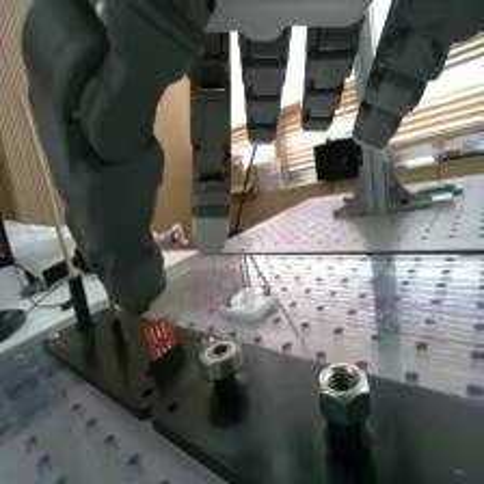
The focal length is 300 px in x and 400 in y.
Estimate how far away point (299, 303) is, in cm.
24.8
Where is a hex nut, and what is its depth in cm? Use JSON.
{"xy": [346, 405], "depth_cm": 10.5}
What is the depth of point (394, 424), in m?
0.117
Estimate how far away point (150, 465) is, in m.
0.136
